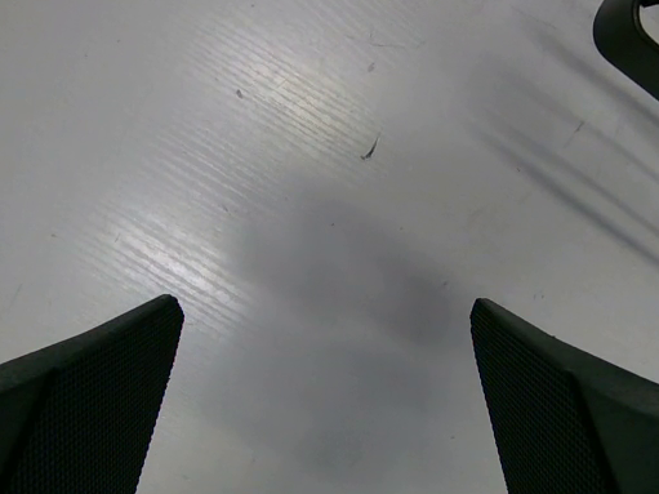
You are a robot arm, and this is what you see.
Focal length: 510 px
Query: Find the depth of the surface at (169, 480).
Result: 10.9 in
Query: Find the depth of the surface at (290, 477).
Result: 10.9 in
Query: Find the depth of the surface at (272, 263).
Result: 10.3 in
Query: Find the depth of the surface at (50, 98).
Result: 9.7 in
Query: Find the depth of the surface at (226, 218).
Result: 10.1 in
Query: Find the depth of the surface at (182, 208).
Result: 10.1 in
